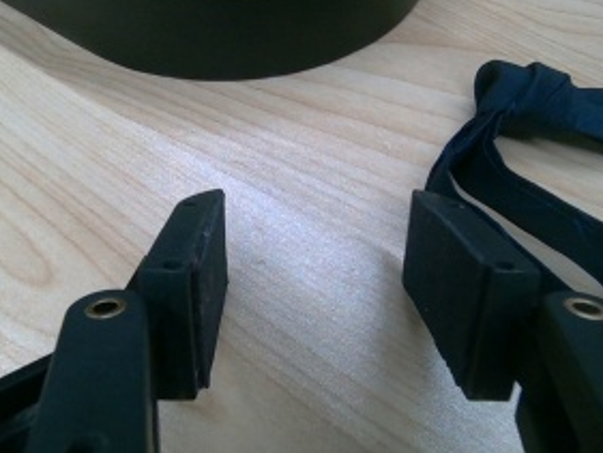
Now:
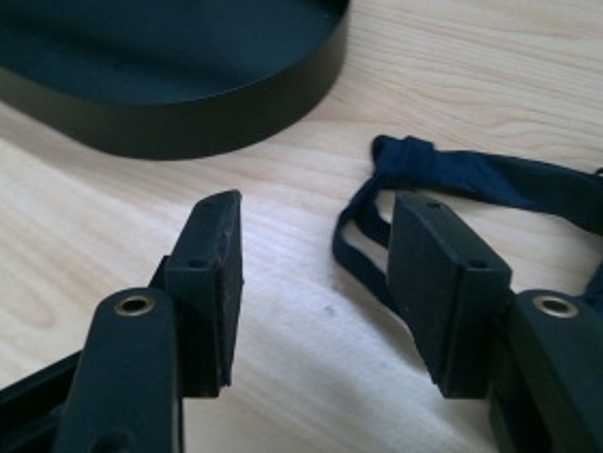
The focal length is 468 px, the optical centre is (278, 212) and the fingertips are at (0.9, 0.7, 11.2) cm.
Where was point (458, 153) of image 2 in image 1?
[599, 91]
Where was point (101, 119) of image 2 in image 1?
[115, 14]
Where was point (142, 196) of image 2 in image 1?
[172, 123]
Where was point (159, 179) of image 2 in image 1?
[195, 103]
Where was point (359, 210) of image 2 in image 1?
[460, 160]
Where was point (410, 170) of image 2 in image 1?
[537, 108]
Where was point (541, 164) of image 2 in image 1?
out of view
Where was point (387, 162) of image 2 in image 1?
[505, 95]
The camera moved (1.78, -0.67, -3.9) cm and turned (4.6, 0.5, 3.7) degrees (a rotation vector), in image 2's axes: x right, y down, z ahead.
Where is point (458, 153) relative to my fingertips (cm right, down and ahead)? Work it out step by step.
Same point in image 1: (599, 91)
Lens distortion: small
Without the rotation = (599, 91) rotated by (-4.6, -0.5, -3.7) degrees = (580, 111)
Parallax in x = 580 − 458 = 122 px
Pixels from centre = 580 − 278 = 302 px
Depth = (focal length × move right − pixels from centre × move ahead) / parallax = (468 × 1.78 − 302 × (-3.9)) / 122 = (833.04 − (-1177.8)) / 122 = 2010.84 / 122 = 16.5 cm
Right of the camera = (x − centre x) × depth / focal length = (458 − 278) × 16.5 / 468 = 6.3 cm
Down from the camera = (y − centre y) × depth / focal length = (153 − 212) × 16.5 / 468 = -2.1 cm
From the fingertips = (right, down, depth) − fingertips = (6.3, -2.1, 16.5) − (0.9, 0.7, 11.2) = (5.4, -2.8, 5.3) cm
Between the fingers? no
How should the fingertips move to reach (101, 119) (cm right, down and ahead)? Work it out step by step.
Same point in image 1: (115, 14)
Lens distortion: small
Without the rotation = (115, 14) rotated by (-4.6, -0.5, -3.7) degrees = (104, 67)
Parallax in y = 67 − 119 = -52 px
Pixels from centre = 67 − 212 = -145 px
Depth = (focal length × move down − pixels from centre × move ahead) / parallax = (468 × (-0.67) − (-145) × (-3.9)) / (-52) = (-313.56 − 565.5) / (-52) = -879.06 / (-52) = 16.9 cm
Right of the camera = (x − centre x) × depth / focal length = (101 − 278) × 16.9 / 468 = -6.4 cm
Down from the camera = (y − centre y) × depth / focal length = (119 − 212) × 16.9 / 468 = -3.4 cm
From the fingertips = (right, down, depth) − fingertips = (-6.4, -3.4, 16.9) − (0.9, 0.7, 11.2) = (-7.3, -4.1, 5.7) cm
Between the fingers? no
